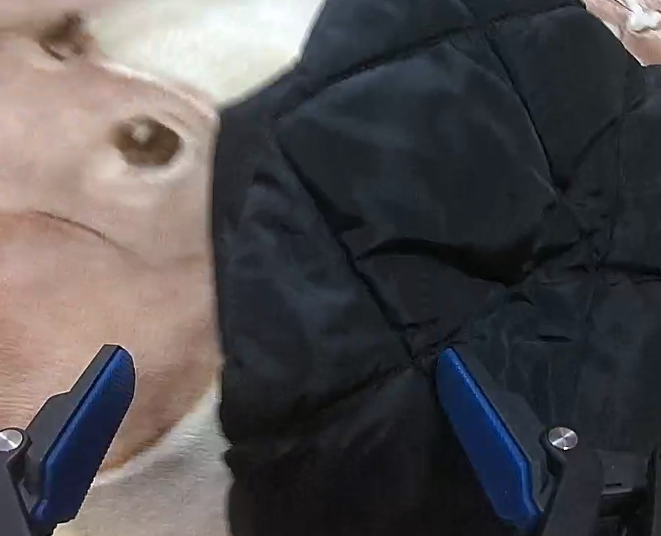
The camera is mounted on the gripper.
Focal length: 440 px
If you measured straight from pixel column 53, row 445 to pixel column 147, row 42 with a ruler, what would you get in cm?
around 24.0 cm
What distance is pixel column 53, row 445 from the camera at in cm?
around 6.9 cm
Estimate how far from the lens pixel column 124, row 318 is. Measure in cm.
around 18.0 cm
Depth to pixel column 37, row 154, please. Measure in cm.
around 19.2 cm
